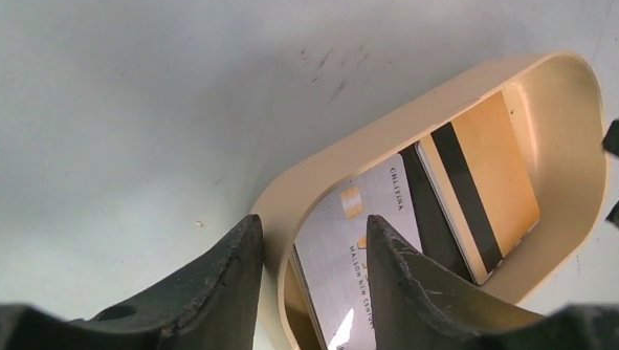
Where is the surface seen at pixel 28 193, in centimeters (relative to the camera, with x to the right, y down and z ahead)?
(-8.8, 0.6, 14.2)

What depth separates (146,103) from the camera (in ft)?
0.509

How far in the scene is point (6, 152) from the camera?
13.7 cm

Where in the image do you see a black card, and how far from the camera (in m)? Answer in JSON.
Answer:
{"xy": [424, 208], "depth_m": 0.191}

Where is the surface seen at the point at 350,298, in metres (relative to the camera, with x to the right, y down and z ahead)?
(0.016, 0.048, 0.177)

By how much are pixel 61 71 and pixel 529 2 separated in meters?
0.236

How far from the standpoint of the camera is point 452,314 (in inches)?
2.78

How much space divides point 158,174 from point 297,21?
80 mm

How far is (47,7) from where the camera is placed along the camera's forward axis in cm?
13.7

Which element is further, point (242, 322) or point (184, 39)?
point (184, 39)

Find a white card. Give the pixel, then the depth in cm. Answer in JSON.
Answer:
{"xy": [341, 260], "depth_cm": 17.3}

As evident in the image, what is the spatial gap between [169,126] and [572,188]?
20.7cm

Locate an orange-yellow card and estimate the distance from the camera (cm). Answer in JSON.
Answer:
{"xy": [495, 166], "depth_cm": 21.2}

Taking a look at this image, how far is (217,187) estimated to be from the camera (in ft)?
0.563

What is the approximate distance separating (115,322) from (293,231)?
7.8cm

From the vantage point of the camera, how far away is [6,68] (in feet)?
0.441

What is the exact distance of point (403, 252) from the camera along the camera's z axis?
10.8 centimetres

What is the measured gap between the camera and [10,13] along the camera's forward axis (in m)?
0.133

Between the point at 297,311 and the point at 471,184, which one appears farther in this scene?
the point at 471,184

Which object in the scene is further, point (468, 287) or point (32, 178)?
point (32, 178)
